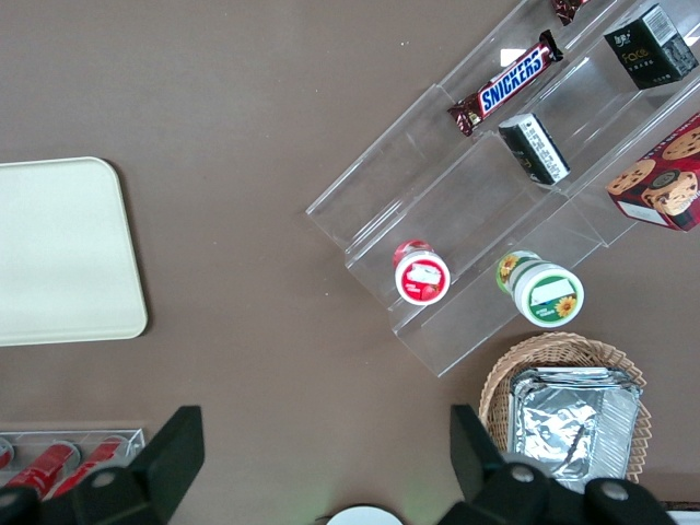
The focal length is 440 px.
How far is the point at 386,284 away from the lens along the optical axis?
57.9cm

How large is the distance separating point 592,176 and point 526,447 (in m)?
0.365

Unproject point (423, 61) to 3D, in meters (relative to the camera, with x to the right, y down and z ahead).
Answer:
(0.082, -0.241, 0.530)

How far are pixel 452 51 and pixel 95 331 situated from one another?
2.019 feet

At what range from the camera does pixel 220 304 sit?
616mm

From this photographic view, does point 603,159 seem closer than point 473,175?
Yes

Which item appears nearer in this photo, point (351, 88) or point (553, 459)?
point (351, 88)

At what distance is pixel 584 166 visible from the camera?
1.735 feet

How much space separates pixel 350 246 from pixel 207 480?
1.495ft

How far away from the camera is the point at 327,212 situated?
1.891ft

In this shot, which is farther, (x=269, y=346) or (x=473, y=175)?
(x=269, y=346)

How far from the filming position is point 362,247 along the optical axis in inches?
22.52

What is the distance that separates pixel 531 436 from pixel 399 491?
0.232m

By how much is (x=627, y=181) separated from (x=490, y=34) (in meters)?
0.234

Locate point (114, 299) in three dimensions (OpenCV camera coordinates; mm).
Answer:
(-343, 57, 618)

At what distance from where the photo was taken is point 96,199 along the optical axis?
583 mm

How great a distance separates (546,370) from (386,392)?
0.730 ft

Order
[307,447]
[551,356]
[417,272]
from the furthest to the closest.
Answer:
[307,447] → [551,356] → [417,272]

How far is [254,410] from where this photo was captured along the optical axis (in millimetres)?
656

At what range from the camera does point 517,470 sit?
0.101m

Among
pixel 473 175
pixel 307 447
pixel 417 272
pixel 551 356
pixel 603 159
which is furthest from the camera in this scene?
pixel 307 447

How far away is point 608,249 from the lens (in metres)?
0.579

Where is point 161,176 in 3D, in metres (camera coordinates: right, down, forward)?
(-0.258, -0.109, 0.576)
